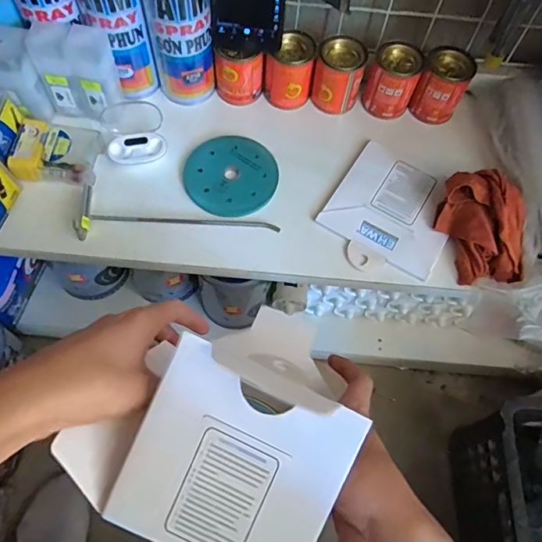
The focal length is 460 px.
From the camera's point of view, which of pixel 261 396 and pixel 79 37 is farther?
pixel 79 37

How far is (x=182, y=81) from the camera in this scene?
0.521 meters

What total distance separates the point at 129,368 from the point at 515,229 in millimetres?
384

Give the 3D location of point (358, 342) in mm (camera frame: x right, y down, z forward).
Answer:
(143, 117, 754)

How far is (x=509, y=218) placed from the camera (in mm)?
451

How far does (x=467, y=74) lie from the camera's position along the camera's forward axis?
520 mm

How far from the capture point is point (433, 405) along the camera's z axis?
0.769 m

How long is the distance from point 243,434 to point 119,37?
1.361ft

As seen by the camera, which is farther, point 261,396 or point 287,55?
point 287,55

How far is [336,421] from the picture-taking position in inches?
10.87

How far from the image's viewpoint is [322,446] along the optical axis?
27.7cm

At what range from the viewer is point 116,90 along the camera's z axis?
20.55 inches

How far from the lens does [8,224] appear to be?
48.0 cm

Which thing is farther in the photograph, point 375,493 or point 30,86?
point 30,86

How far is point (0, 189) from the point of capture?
1.488 ft

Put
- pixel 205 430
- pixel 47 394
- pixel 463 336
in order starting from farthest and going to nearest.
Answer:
pixel 463 336
pixel 205 430
pixel 47 394

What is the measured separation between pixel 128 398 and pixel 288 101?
39.6cm

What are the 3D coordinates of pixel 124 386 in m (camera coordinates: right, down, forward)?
(-0.093, 0.074, 0.293)

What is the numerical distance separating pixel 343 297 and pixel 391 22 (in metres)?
0.373

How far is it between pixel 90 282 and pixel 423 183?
0.511m

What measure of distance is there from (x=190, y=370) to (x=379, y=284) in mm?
253

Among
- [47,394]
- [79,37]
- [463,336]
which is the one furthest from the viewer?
[463,336]

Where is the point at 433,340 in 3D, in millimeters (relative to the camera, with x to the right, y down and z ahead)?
(263, 112, 742)
